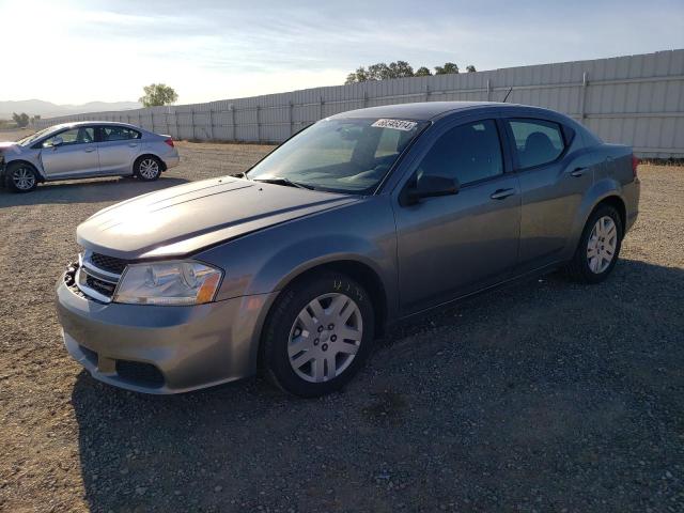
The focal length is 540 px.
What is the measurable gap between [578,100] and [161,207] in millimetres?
16750

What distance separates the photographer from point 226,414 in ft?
10.2

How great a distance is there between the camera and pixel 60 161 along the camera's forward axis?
12383mm

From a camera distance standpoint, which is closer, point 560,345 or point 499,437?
point 499,437

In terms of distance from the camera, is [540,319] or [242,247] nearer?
[242,247]

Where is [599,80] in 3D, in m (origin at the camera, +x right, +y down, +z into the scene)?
(7.85, -5.37, 16.58)

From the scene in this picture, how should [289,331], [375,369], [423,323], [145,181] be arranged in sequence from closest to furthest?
1. [289,331]
2. [375,369]
3. [423,323]
4. [145,181]

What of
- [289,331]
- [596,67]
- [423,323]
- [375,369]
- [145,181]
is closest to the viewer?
[289,331]

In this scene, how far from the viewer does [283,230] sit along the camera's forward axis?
9.87ft

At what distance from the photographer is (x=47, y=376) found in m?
3.53

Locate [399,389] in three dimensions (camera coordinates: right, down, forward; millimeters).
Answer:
(352, 818, 3340)

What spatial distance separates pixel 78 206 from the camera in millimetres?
10242

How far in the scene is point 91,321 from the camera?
114 inches

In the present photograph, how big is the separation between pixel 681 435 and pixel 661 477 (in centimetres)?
43

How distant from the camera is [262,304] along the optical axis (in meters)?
2.87

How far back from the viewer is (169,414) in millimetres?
3123

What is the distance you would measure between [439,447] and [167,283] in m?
1.63

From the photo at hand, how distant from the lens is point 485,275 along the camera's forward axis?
404 cm

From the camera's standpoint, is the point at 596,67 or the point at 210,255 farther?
the point at 596,67

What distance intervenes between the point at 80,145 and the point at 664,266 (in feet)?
39.1

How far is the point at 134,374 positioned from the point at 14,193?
37.5ft

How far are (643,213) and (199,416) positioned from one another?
7735mm

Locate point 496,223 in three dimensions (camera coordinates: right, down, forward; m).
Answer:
(1.13, -0.24, 3.99)
